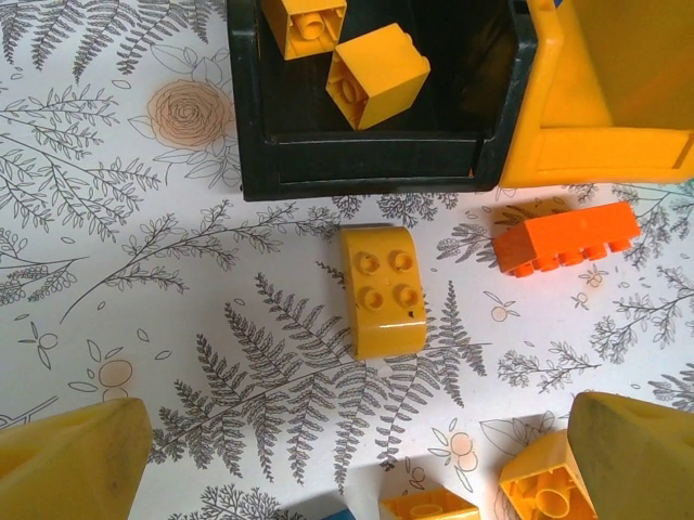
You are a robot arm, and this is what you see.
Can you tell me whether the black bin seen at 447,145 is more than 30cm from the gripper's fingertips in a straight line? no
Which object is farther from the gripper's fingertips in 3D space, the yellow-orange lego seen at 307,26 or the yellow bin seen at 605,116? the yellow bin
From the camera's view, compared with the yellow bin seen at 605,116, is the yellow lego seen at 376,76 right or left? left
